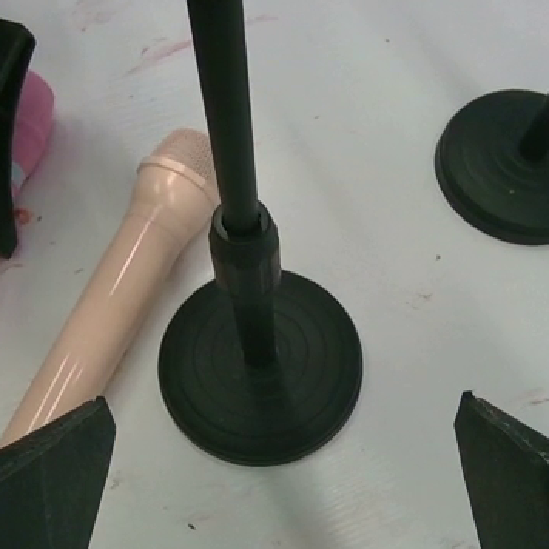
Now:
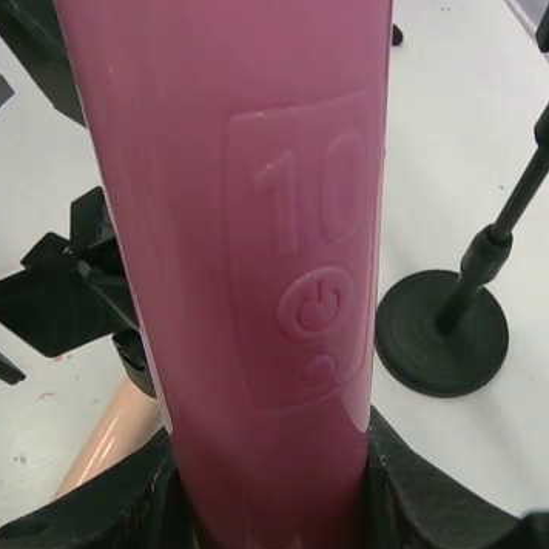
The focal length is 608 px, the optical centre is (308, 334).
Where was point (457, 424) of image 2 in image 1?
out of view
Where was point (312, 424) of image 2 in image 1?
moved
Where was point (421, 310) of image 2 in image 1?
[499, 137]
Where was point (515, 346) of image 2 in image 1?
out of view
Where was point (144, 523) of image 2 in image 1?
on the gripper
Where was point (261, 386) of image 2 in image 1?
moved
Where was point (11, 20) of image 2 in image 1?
out of view
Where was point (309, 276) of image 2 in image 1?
out of view
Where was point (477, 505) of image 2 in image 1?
on the gripper
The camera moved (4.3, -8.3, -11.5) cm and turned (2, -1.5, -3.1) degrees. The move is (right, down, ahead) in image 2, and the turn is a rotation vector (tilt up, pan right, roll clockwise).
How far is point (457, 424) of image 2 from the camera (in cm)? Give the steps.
Match in image 1: out of view, so can't triangulate
Depth by eye ≈ 47.2 cm
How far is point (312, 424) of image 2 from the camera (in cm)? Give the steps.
Match in image 1: it moved, so can't triangulate
Depth by eye ≈ 8.0 cm
